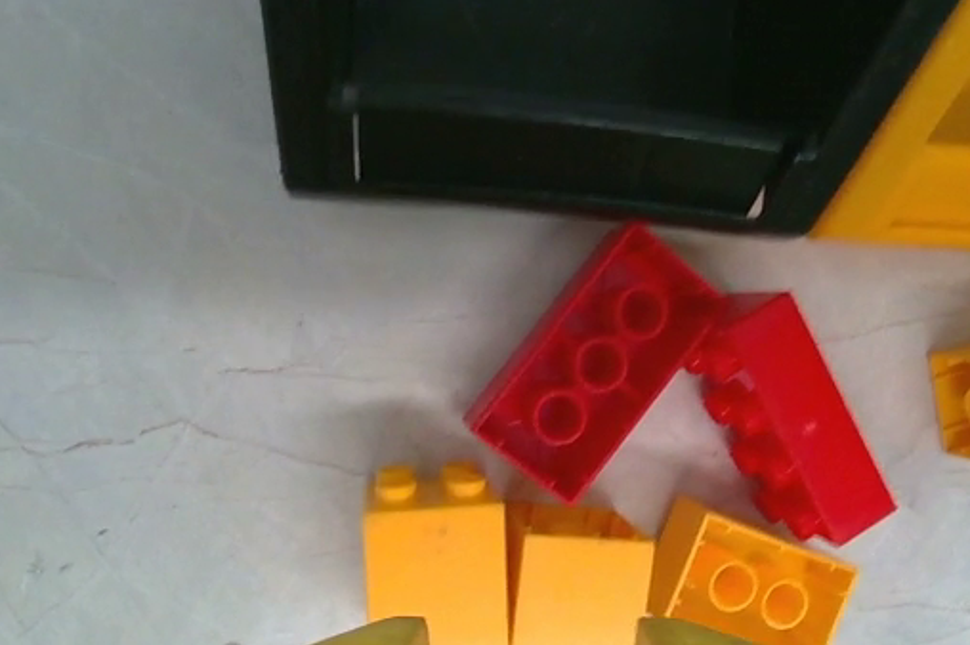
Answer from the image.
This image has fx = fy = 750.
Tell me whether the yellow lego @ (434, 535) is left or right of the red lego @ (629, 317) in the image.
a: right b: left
b: left
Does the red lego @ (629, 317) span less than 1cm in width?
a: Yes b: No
b: No
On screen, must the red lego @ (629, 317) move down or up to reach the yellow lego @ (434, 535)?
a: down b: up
a: down
